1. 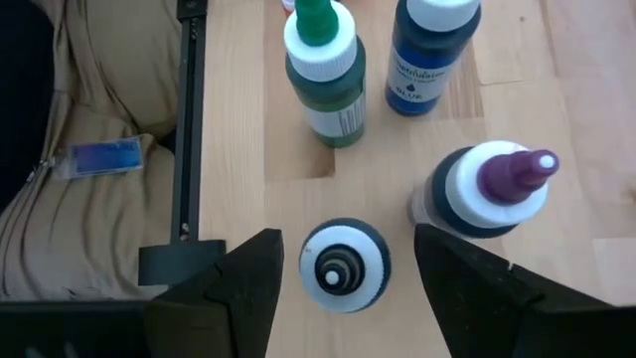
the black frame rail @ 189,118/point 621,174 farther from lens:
the black frame rail @ 189,118
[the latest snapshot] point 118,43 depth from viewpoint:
50.1 centimeters
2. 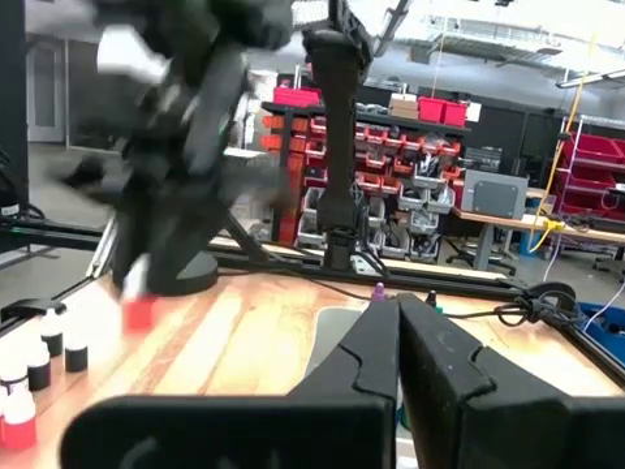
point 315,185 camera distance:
239.1 centimeters
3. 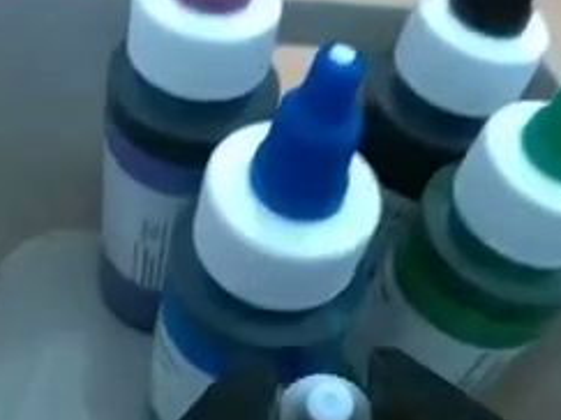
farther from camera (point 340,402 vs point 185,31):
point 185,31
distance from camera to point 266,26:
13.3 centimeters
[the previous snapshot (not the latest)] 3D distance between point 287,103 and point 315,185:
51.4 centimeters
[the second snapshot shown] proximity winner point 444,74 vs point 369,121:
point 369,121
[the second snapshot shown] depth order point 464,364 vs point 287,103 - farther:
point 287,103
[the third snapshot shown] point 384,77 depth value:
15.6 centimeters
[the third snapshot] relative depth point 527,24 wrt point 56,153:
-4.6 centimeters
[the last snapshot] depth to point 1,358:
18.5 centimeters
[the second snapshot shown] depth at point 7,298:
246.3 centimeters
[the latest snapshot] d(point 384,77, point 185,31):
4.6 centimeters
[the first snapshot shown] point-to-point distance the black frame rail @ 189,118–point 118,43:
39.1 centimeters
